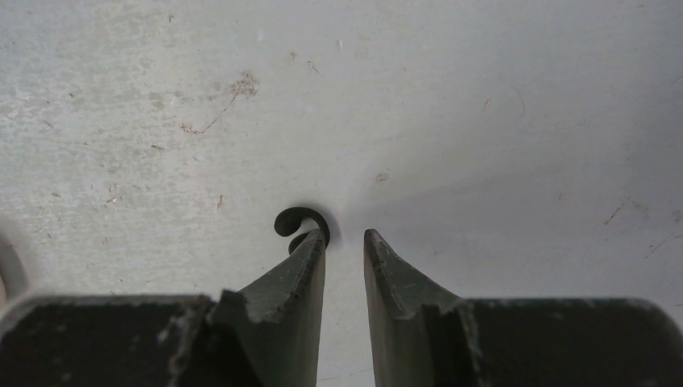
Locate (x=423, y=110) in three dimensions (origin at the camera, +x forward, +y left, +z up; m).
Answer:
(0.146, -0.033, 0.035)

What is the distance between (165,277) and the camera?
0.19 metres

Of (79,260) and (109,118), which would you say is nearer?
(109,118)

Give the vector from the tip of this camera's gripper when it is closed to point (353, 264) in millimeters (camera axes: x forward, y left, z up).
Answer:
(26, -6, -18)

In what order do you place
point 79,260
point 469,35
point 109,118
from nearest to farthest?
1. point 469,35
2. point 109,118
3. point 79,260

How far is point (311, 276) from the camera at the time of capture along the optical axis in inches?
4.35

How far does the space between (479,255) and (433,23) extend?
10.7cm

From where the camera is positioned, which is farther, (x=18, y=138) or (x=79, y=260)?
(x=79, y=260)

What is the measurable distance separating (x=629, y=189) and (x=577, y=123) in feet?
0.14

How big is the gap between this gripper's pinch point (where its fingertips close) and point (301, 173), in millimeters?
35

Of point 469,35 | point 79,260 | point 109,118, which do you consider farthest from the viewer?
point 79,260

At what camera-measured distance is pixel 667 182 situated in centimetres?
15.1

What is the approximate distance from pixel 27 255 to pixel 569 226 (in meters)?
0.28

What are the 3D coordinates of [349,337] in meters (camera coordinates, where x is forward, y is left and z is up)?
(0.192, -0.003, -0.080)

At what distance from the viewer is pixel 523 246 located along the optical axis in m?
0.17

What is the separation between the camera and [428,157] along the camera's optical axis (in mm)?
153

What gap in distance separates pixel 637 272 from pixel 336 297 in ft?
0.49

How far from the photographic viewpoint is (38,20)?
0.468ft

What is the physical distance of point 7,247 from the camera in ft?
0.61

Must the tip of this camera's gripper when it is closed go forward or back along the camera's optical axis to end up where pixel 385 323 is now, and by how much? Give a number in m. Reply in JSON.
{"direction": "back", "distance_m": 0.062}

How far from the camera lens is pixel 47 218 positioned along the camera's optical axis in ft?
0.58

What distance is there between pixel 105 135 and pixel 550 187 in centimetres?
20.4

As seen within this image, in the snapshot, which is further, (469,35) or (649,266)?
(649,266)

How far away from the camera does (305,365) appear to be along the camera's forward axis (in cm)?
9.8

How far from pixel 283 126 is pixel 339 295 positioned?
0.300 ft

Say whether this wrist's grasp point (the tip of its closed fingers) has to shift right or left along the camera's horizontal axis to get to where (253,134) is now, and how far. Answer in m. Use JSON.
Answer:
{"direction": "left", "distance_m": 0.040}

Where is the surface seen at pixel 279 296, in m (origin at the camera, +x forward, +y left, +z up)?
(0.079, 0.015, -0.023)
